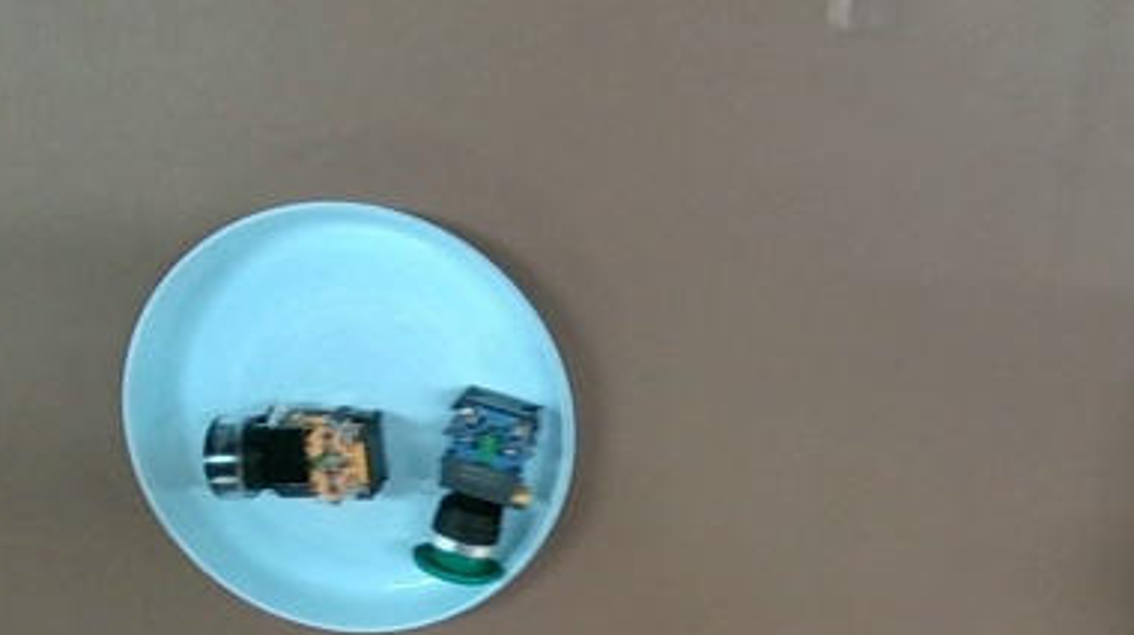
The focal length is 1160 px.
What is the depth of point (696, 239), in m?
0.479
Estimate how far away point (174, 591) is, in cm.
51.8
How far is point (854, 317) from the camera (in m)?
0.490
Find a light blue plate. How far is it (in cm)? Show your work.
Location: (326, 302)
Opposite edges: (123, 417), (574, 417)
Size in the image = 574 - 123 = 451 px
True size ≈ 18.6 cm
Depth = focal length * true size / size in the image = 1160 * 18.6 / 451 = 47.8 cm
